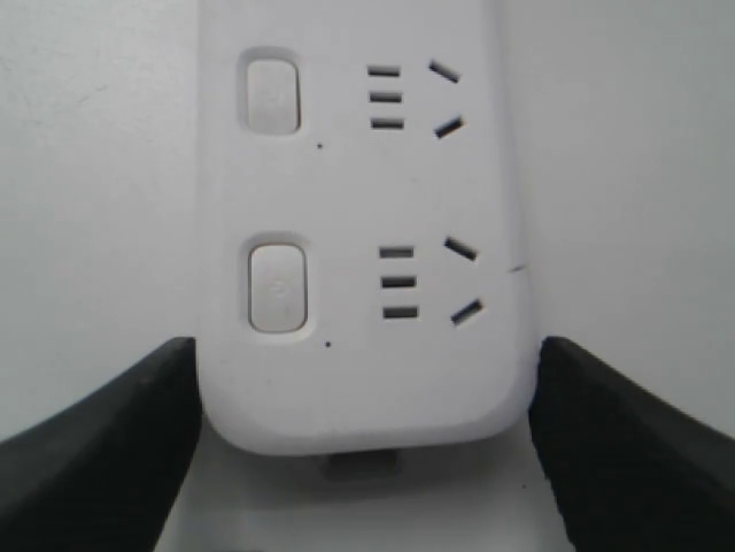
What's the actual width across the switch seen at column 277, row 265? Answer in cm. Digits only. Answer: 1.1
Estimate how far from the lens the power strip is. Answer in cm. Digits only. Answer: 11.4
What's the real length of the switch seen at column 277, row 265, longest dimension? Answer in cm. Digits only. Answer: 1.7
